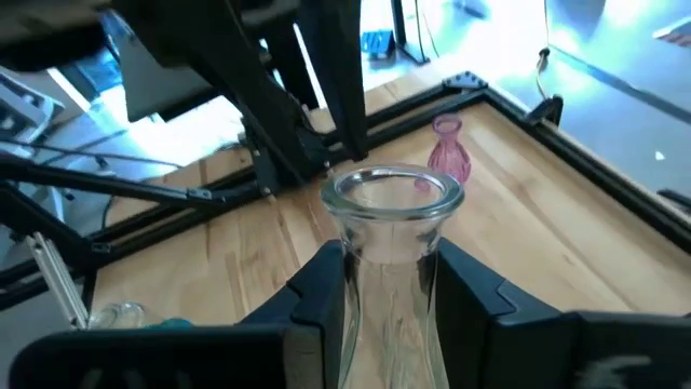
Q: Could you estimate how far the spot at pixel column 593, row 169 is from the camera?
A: roughly 467 mm
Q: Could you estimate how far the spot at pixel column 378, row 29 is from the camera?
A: roughly 2677 mm
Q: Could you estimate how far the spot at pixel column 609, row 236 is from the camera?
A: roughly 416 mm
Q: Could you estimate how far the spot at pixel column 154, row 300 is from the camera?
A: roughly 501 mm
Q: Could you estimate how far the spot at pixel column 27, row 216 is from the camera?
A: roughly 471 mm
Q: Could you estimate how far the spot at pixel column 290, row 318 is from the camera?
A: roughly 66 mm
